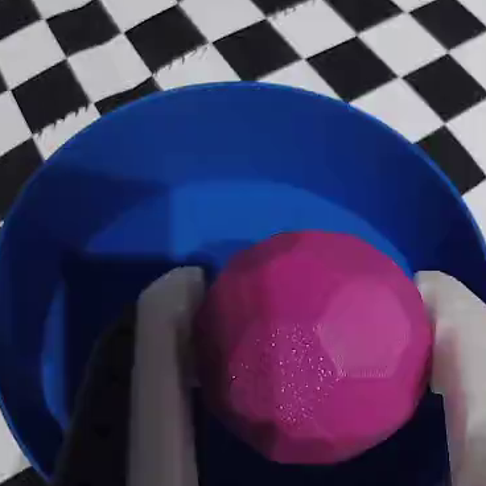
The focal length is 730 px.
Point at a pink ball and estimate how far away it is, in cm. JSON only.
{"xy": [313, 333], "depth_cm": 9.9}
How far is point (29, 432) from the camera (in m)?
0.117
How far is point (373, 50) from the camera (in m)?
0.217
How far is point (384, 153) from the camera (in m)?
0.158
